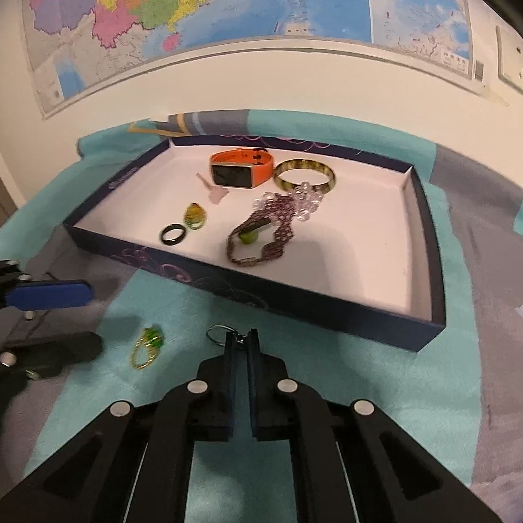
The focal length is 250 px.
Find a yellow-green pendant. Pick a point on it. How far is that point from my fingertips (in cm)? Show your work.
Where the fingertips would meet: pixel (240, 346), depth ≈ 12.9 cm
Yellow-green pendant: pixel (195, 215), depth ≈ 19.4 cm
Forward = object depth - fingertip depth = 19.4 - 12.9 = 6.5 cm
Right of the fingertips ≈ -3.6 cm
Down from the fingertips ≈ -8.8 cm
Distance = √(forward² + right² + down²) = √(6.5² + (-3.6)² + (-8.8)²) = 11.5 cm
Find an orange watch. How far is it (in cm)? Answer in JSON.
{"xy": [237, 171], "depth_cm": 21.2}
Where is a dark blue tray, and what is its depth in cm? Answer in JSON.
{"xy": [237, 281], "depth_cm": 12.9}
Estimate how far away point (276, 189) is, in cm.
21.8
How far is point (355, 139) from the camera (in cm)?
24.9
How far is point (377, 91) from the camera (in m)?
0.201
